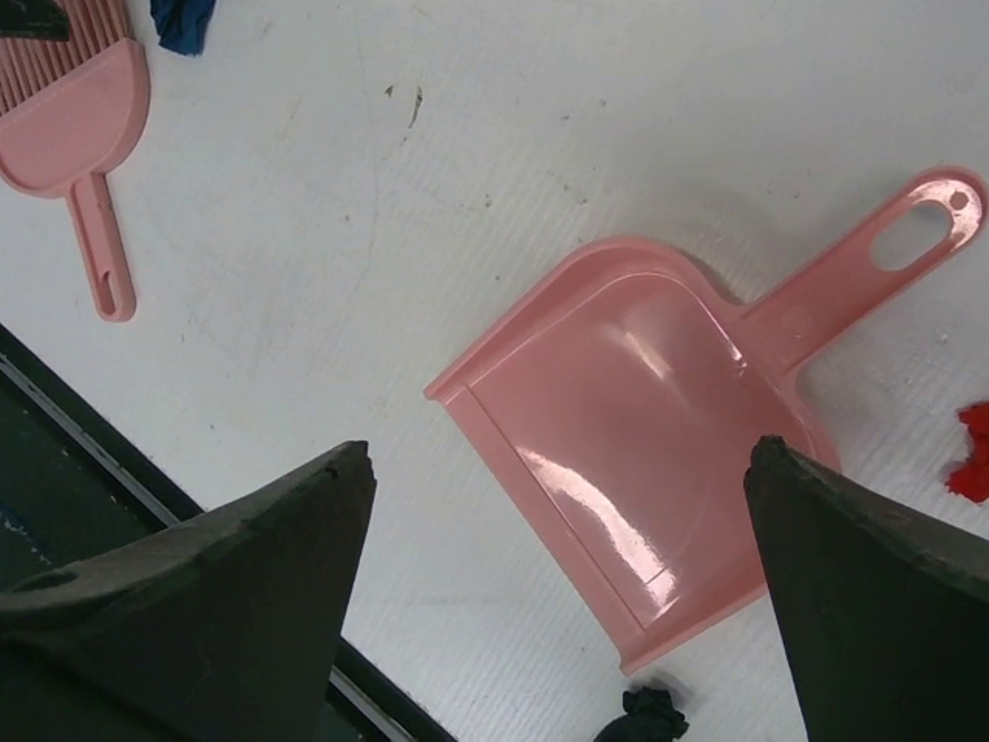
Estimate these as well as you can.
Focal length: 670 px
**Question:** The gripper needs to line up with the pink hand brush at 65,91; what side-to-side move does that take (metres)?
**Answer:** 0.267 metres left.

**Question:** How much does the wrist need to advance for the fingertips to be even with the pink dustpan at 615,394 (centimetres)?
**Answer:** Around 8.3 centimetres.

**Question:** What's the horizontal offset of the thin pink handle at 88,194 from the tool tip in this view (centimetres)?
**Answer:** 25.5 centimetres left.

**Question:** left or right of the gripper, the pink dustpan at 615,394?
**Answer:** Right.

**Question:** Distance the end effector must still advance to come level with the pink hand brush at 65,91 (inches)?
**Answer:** Around 10.3 inches.

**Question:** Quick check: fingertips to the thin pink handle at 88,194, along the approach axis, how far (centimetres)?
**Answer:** Around 22.0 centimetres.

